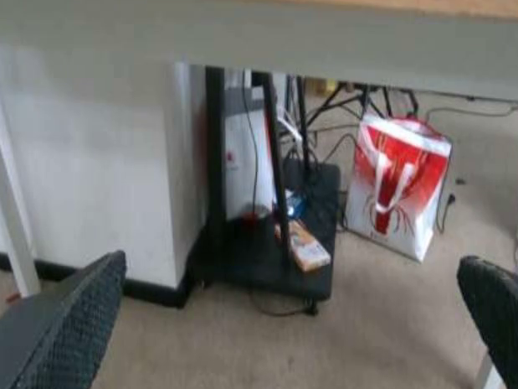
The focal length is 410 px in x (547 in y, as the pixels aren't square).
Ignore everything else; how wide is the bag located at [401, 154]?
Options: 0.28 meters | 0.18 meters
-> 0.28 meters
